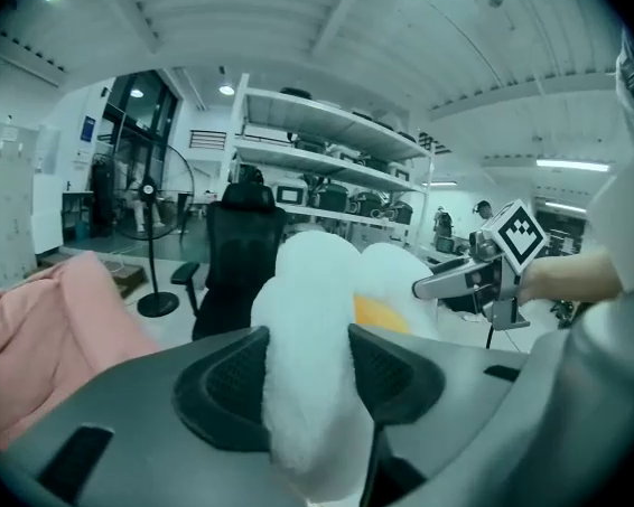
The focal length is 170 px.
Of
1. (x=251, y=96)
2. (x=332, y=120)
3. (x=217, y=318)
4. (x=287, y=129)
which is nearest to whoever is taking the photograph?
(x=217, y=318)

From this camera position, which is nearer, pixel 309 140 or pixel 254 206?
pixel 254 206

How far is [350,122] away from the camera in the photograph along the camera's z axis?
1216mm

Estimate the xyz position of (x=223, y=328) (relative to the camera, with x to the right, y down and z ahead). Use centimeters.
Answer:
(-42.6, 35.1, 68.3)

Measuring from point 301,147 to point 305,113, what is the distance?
296mm

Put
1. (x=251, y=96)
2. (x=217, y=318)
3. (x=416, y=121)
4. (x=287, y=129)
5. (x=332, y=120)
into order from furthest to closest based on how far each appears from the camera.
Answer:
(x=416, y=121) → (x=287, y=129) → (x=332, y=120) → (x=251, y=96) → (x=217, y=318)

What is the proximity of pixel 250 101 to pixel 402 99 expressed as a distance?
6.817 feet

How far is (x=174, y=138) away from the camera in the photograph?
13.635 ft

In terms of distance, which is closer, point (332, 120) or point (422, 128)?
point (332, 120)

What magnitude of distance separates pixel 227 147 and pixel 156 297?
1.550m

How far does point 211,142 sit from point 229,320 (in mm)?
7768

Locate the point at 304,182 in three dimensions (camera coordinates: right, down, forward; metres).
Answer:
(-0.108, -0.605, 1.371)

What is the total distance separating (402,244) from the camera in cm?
181.9

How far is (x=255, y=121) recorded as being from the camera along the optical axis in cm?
135.7

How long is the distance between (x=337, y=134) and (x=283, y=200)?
932 mm

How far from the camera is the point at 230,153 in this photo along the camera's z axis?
968 mm

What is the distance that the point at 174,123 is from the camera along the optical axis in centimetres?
398.3

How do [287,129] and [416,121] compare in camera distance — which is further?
[416,121]

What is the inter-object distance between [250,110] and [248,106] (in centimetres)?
6.3

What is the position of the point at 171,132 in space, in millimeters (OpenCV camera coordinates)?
(-5268, -4400, 4066)

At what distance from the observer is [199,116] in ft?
15.933

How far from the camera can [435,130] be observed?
2.076 meters

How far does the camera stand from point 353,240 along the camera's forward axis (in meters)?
2.161
